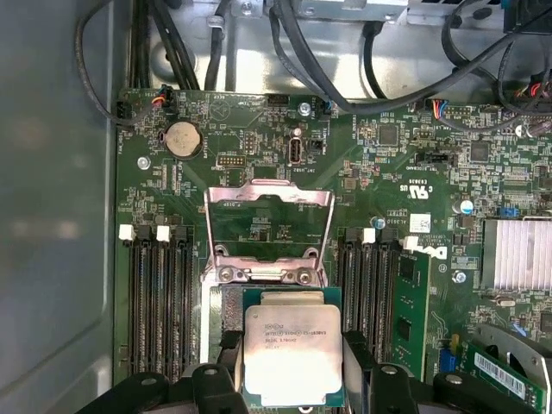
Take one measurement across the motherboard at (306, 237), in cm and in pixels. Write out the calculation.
True size ≈ 23.3 cm
Edge pixels: (119, 237), (517, 237)
Size in pixels = 517 − 119 = 398 px
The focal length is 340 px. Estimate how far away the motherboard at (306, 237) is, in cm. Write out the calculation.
Depth = focal length × true size / size in pixels = 340 × 23.3 / 398 = 19.9 cm
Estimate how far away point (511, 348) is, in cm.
16.4
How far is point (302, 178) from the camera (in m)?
0.207
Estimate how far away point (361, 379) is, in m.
0.114
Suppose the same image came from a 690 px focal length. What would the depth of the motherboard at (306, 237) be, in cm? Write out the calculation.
Depth = focal length × true size / size in pixels = 690 × 23.3 / 398 = 40.4 cm
